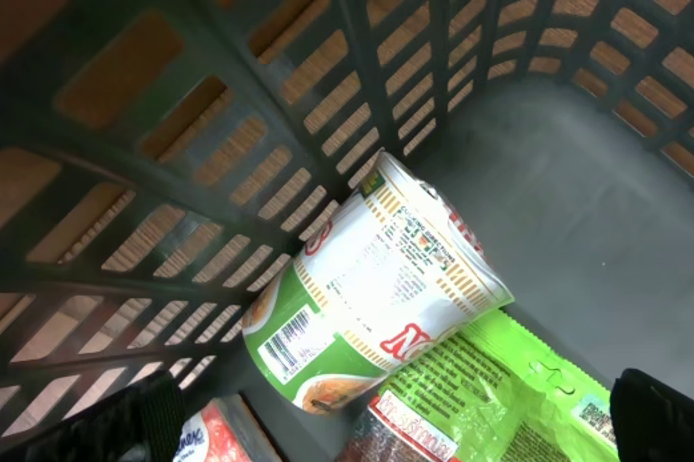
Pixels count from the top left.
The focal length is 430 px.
Looking at the green packet @ (497, 386) and the noodle cup @ (370, 288), the one closer to the robot's fingers is the noodle cup.
